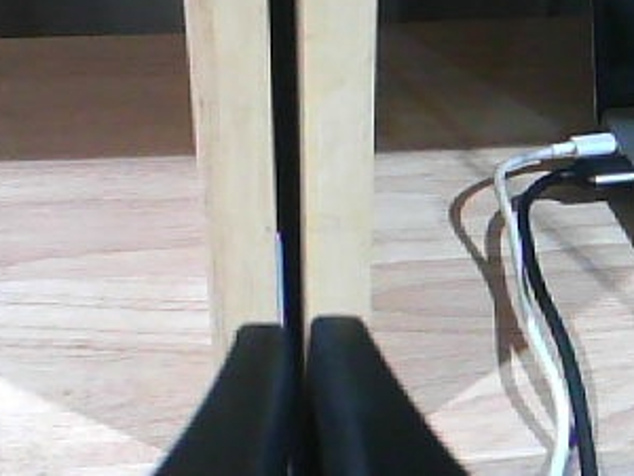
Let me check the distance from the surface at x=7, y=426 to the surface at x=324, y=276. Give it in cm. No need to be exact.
12 centimeters.
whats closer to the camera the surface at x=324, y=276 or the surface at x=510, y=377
The surface at x=324, y=276.
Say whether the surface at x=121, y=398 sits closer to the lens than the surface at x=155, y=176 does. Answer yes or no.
Yes.
